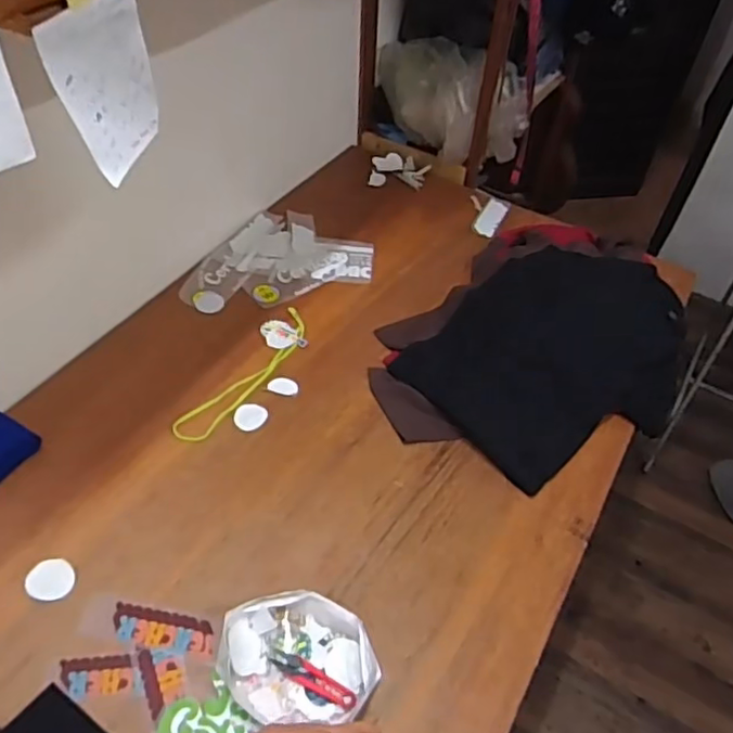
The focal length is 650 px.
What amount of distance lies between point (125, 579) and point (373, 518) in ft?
1.183

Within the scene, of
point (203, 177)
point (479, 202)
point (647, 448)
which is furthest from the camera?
point (647, 448)

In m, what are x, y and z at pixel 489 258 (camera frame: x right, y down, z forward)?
(0.259, -0.218, 1.381)

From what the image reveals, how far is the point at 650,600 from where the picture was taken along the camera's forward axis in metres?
1.726

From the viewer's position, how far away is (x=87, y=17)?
59.1 cm

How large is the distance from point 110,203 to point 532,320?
2.437 ft

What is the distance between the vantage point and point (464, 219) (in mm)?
1546

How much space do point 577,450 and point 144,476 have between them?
0.692m

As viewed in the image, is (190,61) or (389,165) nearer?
(190,61)

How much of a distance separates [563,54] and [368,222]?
3.321 ft

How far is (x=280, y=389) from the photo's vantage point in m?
1.133

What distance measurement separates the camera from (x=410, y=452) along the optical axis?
1061 mm

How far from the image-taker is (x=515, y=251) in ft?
4.534

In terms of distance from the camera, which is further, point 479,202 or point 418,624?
point 479,202

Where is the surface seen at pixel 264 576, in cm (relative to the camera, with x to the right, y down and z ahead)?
(-14.3, 29.9, 89.6)

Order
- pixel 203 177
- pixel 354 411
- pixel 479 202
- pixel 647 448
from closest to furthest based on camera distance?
pixel 354 411
pixel 203 177
pixel 479 202
pixel 647 448

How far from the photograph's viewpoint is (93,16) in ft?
1.951

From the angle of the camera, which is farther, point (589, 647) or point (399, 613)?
point (589, 647)

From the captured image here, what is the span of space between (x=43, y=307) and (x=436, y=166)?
1.001 metres

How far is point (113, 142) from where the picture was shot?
0.656 meters

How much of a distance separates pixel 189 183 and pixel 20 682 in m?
0.883

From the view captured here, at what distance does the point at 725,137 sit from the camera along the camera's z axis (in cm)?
235.1

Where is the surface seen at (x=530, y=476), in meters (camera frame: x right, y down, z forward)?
(0.264, 0.180, 1.027)
